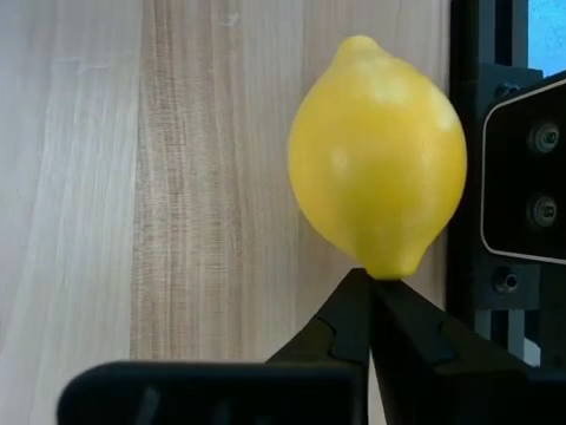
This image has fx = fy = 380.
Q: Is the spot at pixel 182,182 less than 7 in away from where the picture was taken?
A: yep
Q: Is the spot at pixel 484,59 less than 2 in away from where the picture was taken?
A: nope
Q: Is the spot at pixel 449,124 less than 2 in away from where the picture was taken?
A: nope
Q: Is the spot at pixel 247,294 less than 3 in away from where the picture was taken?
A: nope
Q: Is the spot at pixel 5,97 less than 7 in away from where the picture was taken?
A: yep
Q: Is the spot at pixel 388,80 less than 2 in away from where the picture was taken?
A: nope
